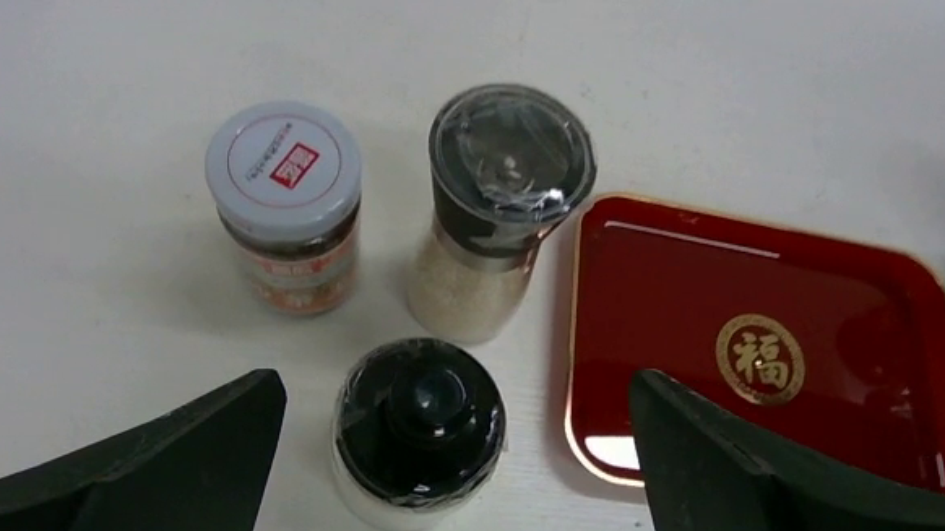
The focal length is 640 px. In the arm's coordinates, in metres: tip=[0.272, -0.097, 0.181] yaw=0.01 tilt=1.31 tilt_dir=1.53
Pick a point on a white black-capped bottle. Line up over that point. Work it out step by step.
White black-capped bottle: pixel (418, 432)
Where the gripper would land: (432, 423)
Offset right in the picture ~ -0.003 m
Offset up in the picture ~ -0.002 m
Picture right, in the arm's axes = (cos(yaw), sin(yaw)) = (cos(0.01), sin(0.01)) = (1.000, 0.010)
Picture up, in the arm's axes = (-sin(yaw), cos(yaw)) = (-0.010, 1.000)
Move = offset right * picture right + offset up * picture up = -0.003 * (1.000, 0.010) + (-0.002) * (-0.010, 1.000) = (-0.003, -0.002) m
Goal = tip + move = (0.272, -0.097) + (-0.003, -0.002) = (0.269, -0.099) m
Length of the move = sqrt((-0.003)**2 + (-0.002)**2) = 0.004 m
Lined up already (within 0.02 m)? 0.004 < 0.02, so yes
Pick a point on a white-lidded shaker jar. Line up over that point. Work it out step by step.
White-lidded shaker jar: pixel (283, 208)
Where the gripper would land: (432, 423)
Offset right in the picture ~ -0.055 m
Offset up in the picture ~ 0.093 m
Picture right, in the arm's axes = (cos(yaw), sin(yaw)) = (cos(0.01), sin(0.01)) = (1.000, 0.010)
Picture up, in the arm's axes = (-sin(yaw), cos(yaw)) = (-0.010, 1.000)
Move = offset right * picture right + offset up * picture up = -0.055 * (1.000, 0.010) + 0.093 * (-0.010, 1.000) = (-0.056, 0.092) m
Goal = tip + move = (0.272, -0.097) + (-0.056, 0.092) = (0.216, -0.005) m
Length of the move = sqrt((-0.056)**2 + 0.092**2) = 0.108 m
Lined up already (within 0.02 m)? 0.108 >= 0.02, so no
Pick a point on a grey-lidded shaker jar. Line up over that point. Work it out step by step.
Grey-lidded shaker jar: pixel (502, 208)
Where the gripper would land: (432, 423)
Offset right in the picture ~ 0.024 m
Offset up in the picture ~ 0.079 m
Picture right, in the arm's axes = (cos(yaw), sin(yaw)) = (cos(0.01), sin(0.01)) = (1.000, 0.010)
Picture up, in the arm's axes = (-sin(yaw), cos(yaw)) = (-0.010, 1.000)
Move = offset right * picture right + offset up * picture up = 0.024 * (1.000, 0.010) + 0.079 * (-0.010, 1.000) = (0.023, 0.079) m
Goal = tip + move = (0.272, -0.097) + (0.023, 0.079) = (0.295, -0.018) m
Length of the move = sqrt(0.023**2 + 0.079**2) = 0.082 m
Lined up already (within 0.02 m)? 0.082 >= 0.02, so no
